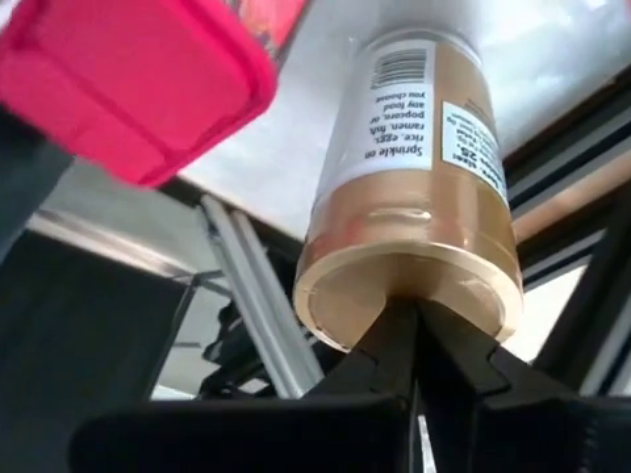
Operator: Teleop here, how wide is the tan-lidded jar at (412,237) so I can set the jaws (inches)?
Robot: Approximately 1.9 in.
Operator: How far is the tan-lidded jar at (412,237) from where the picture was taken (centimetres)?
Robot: The depth is 8.9 cm.
